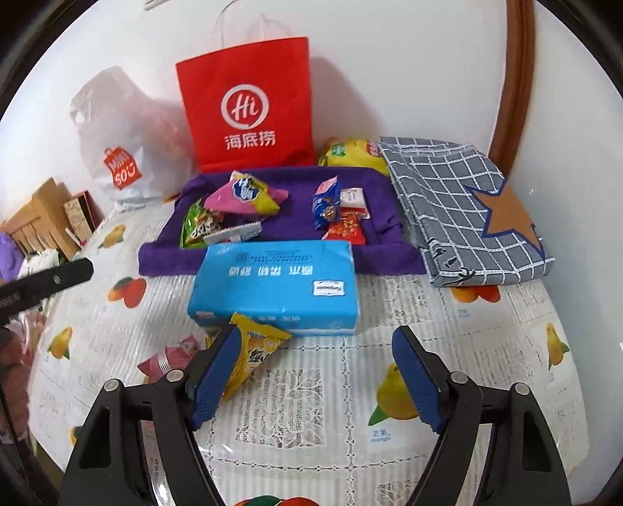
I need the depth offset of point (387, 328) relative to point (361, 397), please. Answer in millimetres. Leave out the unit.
47
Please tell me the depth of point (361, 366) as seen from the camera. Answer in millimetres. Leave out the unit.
212
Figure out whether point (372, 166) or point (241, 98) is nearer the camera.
point (241, 98)
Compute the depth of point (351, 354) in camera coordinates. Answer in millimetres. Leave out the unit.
221
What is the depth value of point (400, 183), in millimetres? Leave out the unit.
327
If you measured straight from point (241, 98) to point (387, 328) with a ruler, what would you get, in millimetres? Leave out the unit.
405
